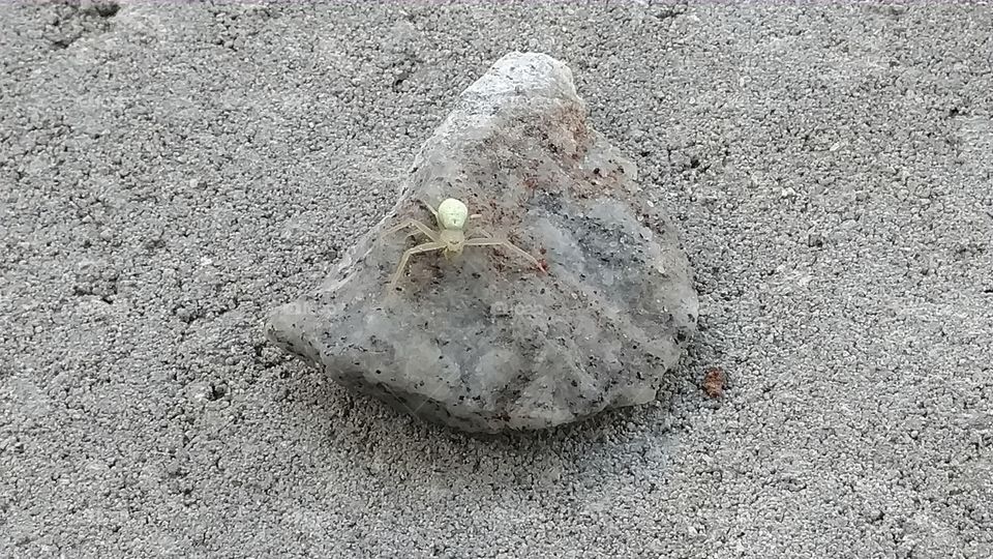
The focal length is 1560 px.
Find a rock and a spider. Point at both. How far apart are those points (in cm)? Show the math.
Rock: pixel (495, 295), depth ≈ 18.6 cm
Spider: pixel (451, 235), depth ≈ 18.3 cm
Difference in the image plane ≈ 0.9 cm
Depth difference = 18.6 - 18.3 = 0.3 cm
Distance = √(difference in the image plane² + depth difference²) = √(0.9² + 0.3²) = 0.9 cm
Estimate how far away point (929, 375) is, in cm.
19.6
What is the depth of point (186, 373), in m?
0.199
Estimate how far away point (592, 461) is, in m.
0.192
